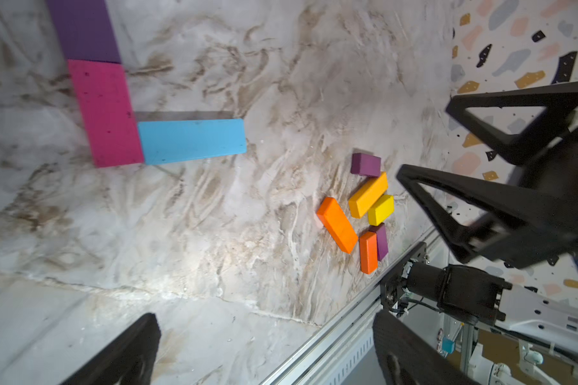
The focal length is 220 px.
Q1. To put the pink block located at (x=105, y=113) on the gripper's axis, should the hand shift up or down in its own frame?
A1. up

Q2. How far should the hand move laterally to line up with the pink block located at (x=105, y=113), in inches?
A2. left by 4.1 in

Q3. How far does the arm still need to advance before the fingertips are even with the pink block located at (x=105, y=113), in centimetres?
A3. around 8.8 cm

